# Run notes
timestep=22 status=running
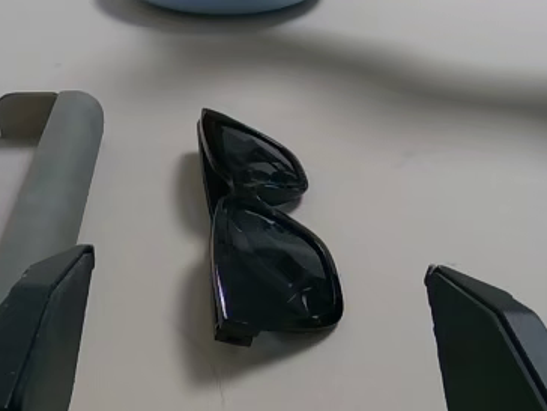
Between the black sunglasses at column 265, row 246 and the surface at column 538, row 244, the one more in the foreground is the black sunglasses at column 265, row 246.
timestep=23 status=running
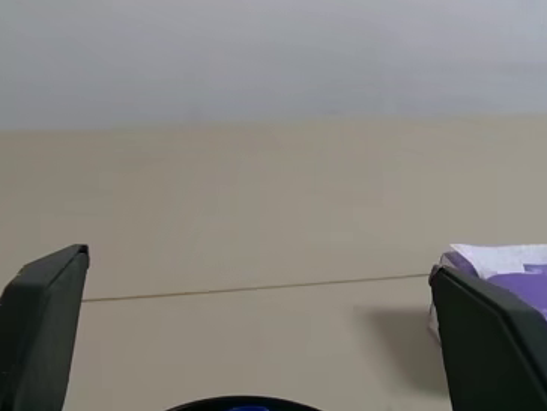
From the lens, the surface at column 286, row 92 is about one hundred nineteen centimetres away.
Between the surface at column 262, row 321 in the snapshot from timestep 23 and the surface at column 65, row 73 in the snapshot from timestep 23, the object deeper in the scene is the surface at column 65, row 73 in the snapshot from timestep 23.
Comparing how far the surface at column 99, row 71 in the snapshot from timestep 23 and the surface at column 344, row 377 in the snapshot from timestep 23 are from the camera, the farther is the surface at column 99, row 71 in the snapshot from timestep 23.
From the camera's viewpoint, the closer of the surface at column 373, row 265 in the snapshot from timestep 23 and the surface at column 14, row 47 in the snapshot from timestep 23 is the surface at column 373, row 265 in the snapshot from timestep 23.
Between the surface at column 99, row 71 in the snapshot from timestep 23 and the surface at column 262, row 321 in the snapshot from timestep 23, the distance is seventy-eight centimetres.
